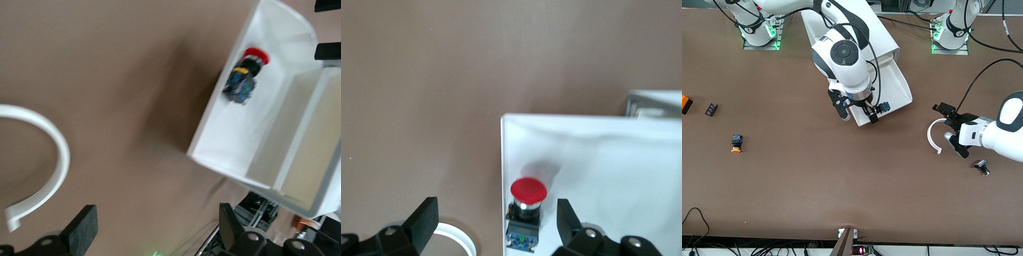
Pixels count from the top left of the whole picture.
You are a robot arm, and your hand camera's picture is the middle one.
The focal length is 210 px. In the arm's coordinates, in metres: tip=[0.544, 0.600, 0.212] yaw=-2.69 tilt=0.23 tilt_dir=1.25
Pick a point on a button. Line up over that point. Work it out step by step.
Button: pixel (526, 212)
Where the gripper would land: (511, 167)
Gap right in the picture: about 0.018 m
Gap up in the picture: about -0.036 m
Picture right, in the arm's axes = (cos(yaw), sin(yaw)) = (cos(-2.69), sin(-2.69)) = (-0.900, -0.436)
Picture up, in the arm's axes = (-sin(yaw), cos(yaw)) = (0.436, -0.900)
Move = gap right * picture right + gap up * picture up = 0.018 * (-0.900, -0.436) + (-0.036) * (0.436, -0.900) = (-0.032, 0.025) m
New position = tip + move = (0.544, 0.600) + (-0.032, 0.025) = (0.512, 0.625) m
Length of the move = sqrt((-0.032)^2 + 0.025^2) = 0.041 m
Lined up to begin with (within 0.02 m)? 0.041 >= 0.02, so no
